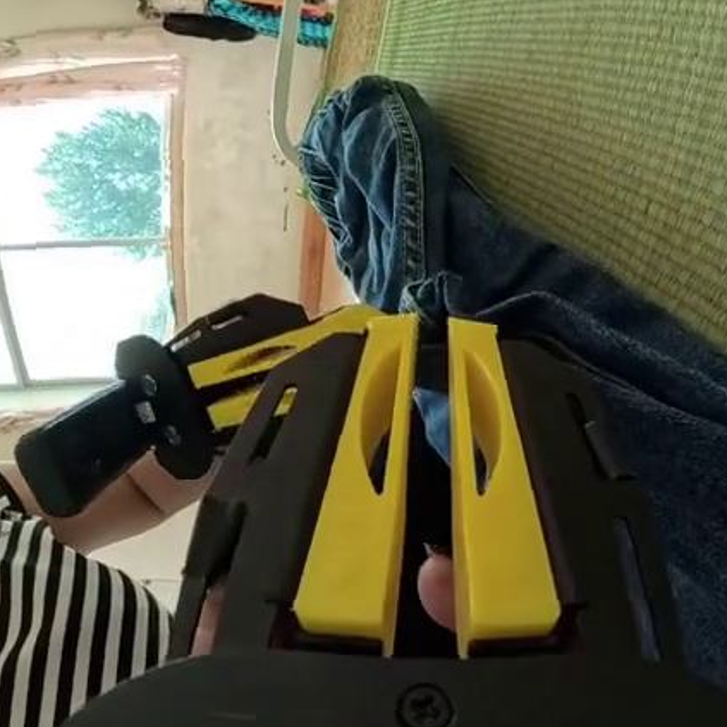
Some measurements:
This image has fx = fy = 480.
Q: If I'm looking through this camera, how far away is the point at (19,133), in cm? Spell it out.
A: two hundred sixty centimetres
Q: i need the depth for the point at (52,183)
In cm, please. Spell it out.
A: two hundred eighty-seven centimetres
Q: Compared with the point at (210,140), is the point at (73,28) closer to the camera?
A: yes
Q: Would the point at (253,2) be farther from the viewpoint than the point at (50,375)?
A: no
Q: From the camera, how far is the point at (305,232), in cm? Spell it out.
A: three hundred forty-seven centimetres
